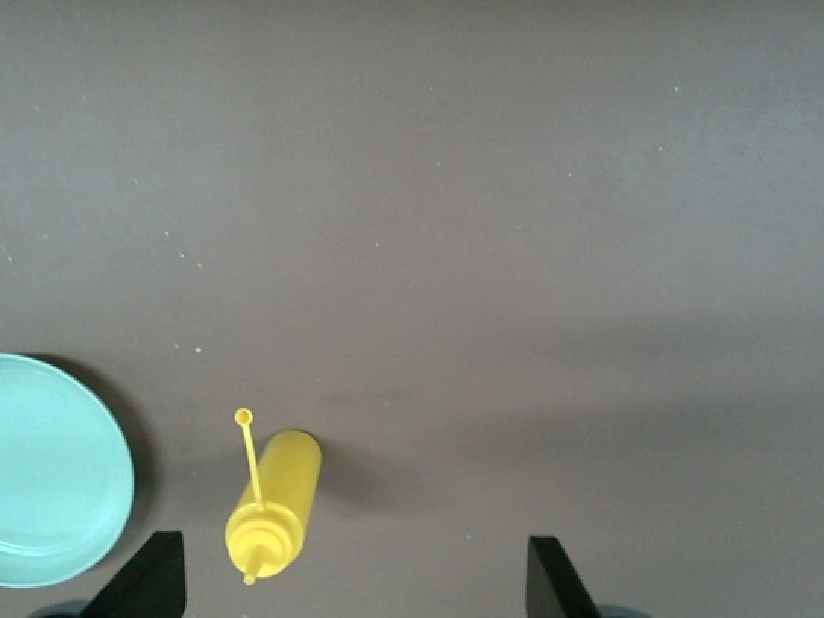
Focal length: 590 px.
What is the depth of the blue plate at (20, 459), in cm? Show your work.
Real size ≈ 19.5 cm
Edges: (22, 357), (22, 586)
Size in pixels = 586 − 357 = 229 px
Depth = focal length × real size / size in pixels = 590 × 19.5 / 229 = 50.2 cm
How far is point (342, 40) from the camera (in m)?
0.44
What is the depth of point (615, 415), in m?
0.49
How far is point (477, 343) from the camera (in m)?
0.48
